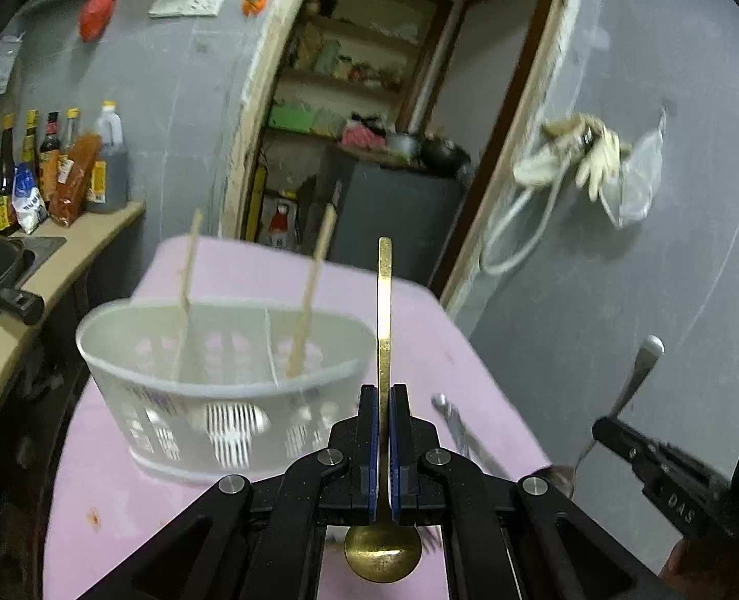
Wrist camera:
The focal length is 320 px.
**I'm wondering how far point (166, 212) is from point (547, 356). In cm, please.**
106.1

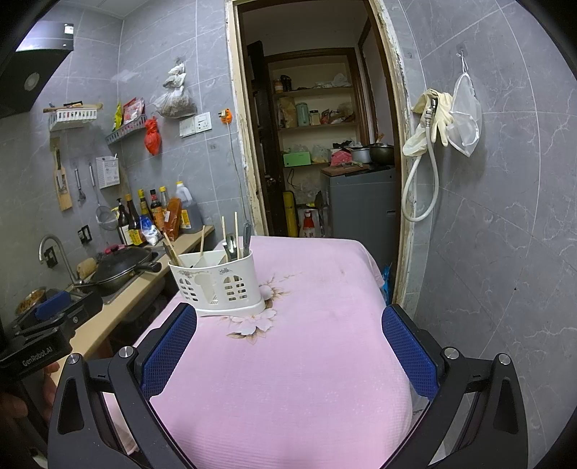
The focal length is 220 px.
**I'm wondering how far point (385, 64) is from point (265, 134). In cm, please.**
108.4

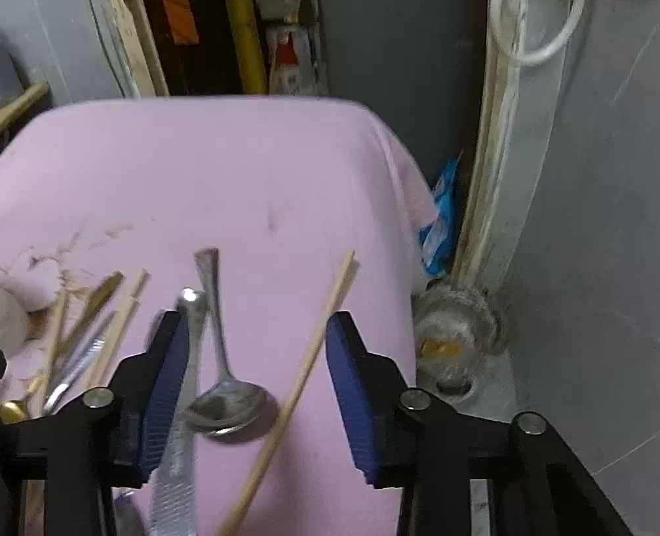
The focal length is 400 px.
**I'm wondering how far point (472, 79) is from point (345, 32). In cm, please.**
39.6

